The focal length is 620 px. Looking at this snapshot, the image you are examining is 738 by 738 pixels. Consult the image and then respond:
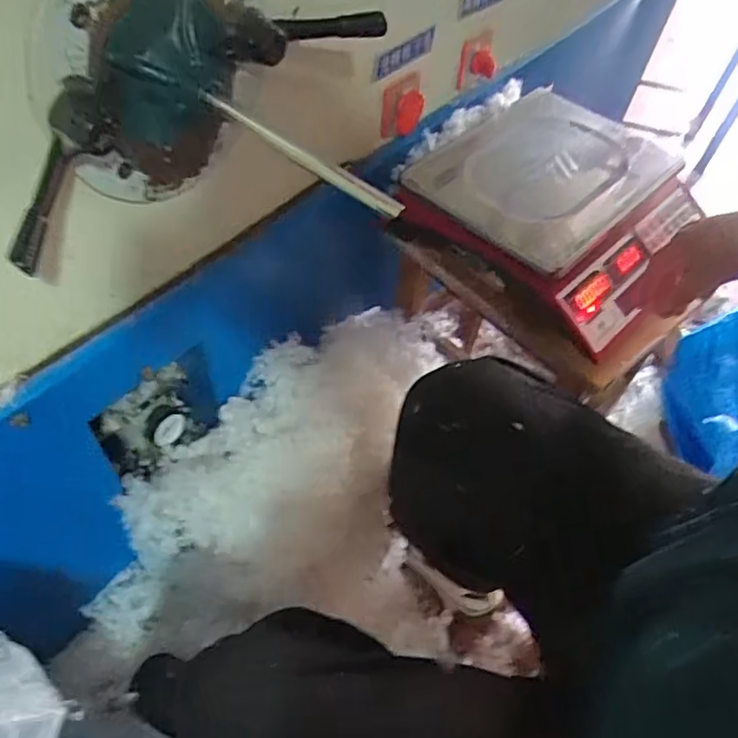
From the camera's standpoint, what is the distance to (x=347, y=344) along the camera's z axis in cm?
83.9

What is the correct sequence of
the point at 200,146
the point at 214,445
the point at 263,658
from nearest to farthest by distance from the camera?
the point at 263,658, the point at 200,146, the point at 214,445

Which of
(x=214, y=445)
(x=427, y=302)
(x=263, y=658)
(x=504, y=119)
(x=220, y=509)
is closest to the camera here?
(x=263, y=658)

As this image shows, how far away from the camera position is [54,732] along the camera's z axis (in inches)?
16.96

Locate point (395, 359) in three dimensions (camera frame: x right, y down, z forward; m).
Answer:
(0.037, -0.013, 0.875)

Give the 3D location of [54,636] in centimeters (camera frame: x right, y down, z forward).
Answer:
(-39.4, 33.5, 73.6)

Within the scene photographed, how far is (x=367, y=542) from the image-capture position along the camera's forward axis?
76.8 centimetres

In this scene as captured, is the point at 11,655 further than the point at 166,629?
No

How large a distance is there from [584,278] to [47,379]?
22.28 inches

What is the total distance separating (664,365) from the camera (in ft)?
3.906

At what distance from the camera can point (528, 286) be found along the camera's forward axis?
2.329 ft

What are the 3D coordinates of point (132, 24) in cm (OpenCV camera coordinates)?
(-15.1, -21.8, 40.0)

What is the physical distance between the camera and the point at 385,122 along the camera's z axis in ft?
2.557

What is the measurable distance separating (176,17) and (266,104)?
16.4 cm

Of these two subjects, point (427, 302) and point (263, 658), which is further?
point (427, 302)

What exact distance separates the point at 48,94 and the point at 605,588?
595 mm

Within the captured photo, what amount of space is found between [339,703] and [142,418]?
424 millimetres

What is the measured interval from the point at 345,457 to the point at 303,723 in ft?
1.100

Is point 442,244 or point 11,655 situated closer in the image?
point 11,655

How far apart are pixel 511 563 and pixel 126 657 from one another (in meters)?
0.535

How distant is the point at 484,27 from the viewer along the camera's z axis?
800 millimetres

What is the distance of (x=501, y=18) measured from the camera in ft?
2.703

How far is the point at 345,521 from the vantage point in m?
0.722
